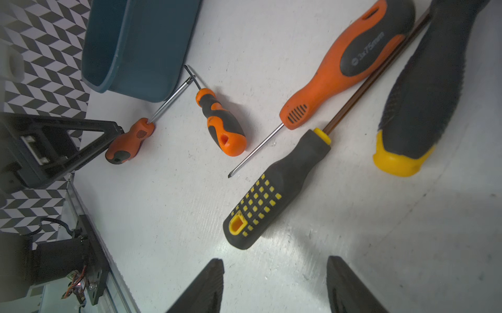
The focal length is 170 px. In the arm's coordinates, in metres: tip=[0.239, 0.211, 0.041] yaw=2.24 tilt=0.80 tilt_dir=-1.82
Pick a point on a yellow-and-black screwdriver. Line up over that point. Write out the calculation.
Yellow-and-black screwdriver: at (276, 188)
Spot straight below the gripper: (294, 247)
Gap right in the picture: about -0.002 m
Gap up in the picture: about 0.038 m
Picture right, in the arm's axes = (cos(yaw), sin(yaw)) = (cos(2.24), sin(2.24)) = (-0.620, 0.784)
Picture up, in the arm's axes = (-sin(yaw), cos(yaw)) = (-0.784, -0.620)
Move = gap right * picture right + gap up * picture up = -0.002 * (-0.620, 0.784) + 0.038 * (-0.784, -0.620) = (-0.029, -0.025) m
New position = tip + move = (0.239, 0.211) + (-0.029, -0.025) = (0.210, 0.186) m
Length of the move = sqrt((-0.029)^2 + (-0.025)^2) = 0.038 m
Lined up already (within 0.02 m)? 0.038 >= 0.02, so no
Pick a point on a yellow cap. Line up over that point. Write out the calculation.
Yellow cap: at (400, 165)
Spot straight below the gripper: (294, 247)
Gap right in the picture: about 0.060 m
Gap up in the picture: about 0.047 m
Picture right, in the arm's axes = (cos(yaw), sin(yaw)) = (cos(2.24), sin(2.24)) = (-0.620, 0.784)
Picture up, in the arm's axes = (-sin(yaw), cos(yaw)) = (-0.784, -0.620)
Move = gap right * picture right + gap up * picture up = 0.060 * (-0.620, 0.784) + 0.047 * (-0.784, -0.620) = (-0.074, 0.018) m
New position = tip + move = (0.239, 0.211) + (-0.074, 0.018) = (0.165, 0.229) m
Length of the move = sqrt((-0.074)^2 + 0.018^2) = 0.076 m
Lined up already (within 0.02 m)? 0.076 >= 0.02, so no
